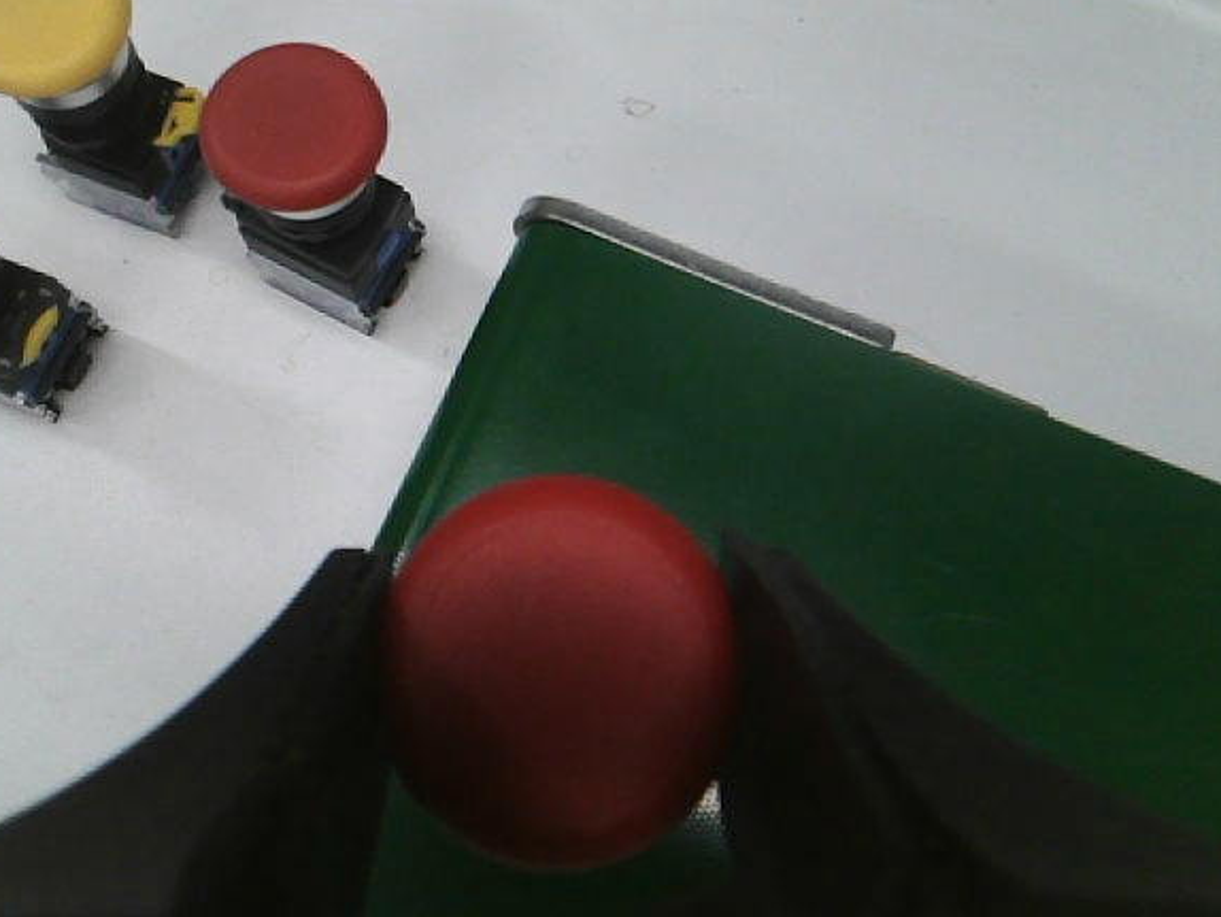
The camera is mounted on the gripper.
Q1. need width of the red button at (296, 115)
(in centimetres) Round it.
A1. 4 centimetres

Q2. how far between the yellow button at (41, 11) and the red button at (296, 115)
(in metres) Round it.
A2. 0.06 metres

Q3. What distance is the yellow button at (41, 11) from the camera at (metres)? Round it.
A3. 0.22 metres

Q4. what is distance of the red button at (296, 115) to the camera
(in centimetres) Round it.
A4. 21 centimetres

